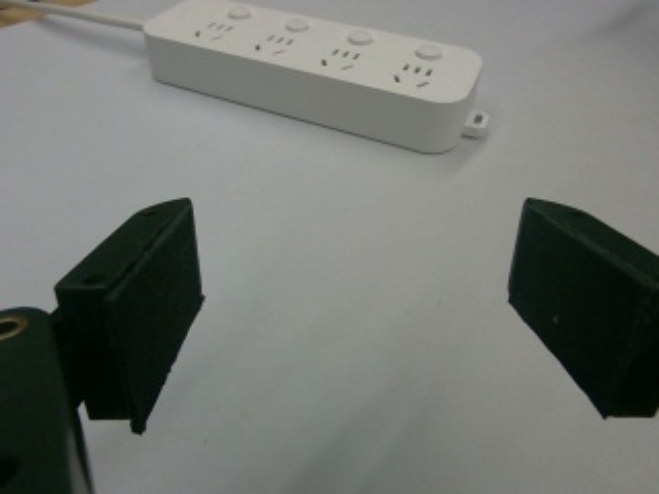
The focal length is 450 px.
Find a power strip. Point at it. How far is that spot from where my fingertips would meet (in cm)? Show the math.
Where the fingertips would meet: at (345, 227), depth ≈ 10.8 cm
Power strip: at (377, 85), depth ≈ 23.3 cm
Forward = object depth - fingertip depth = 23.3 - 10.8 = 12.5 cm
Right of the fingertips ≈ 2.3 cm
Down from the fingertips ≈ -8.0 cm
Total distance = sqrt(forward^2 + right^2 + down^2) = sqrt(12.5^2 + 2.3^2 + (-8.0)^2) = 15.0 cm
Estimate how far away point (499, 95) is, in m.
0.286
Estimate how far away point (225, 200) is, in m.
0.218
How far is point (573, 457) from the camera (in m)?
0.137
